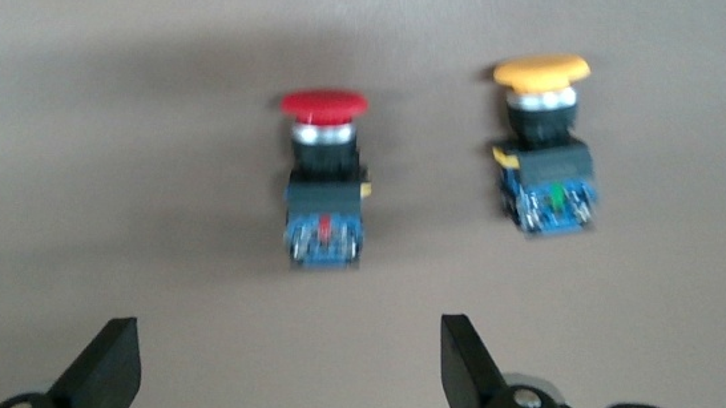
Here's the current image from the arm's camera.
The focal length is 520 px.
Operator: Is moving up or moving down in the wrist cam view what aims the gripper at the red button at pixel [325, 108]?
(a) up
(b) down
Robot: (a) up
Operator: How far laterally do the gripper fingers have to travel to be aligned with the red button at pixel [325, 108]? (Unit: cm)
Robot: right 1.2 centimeters
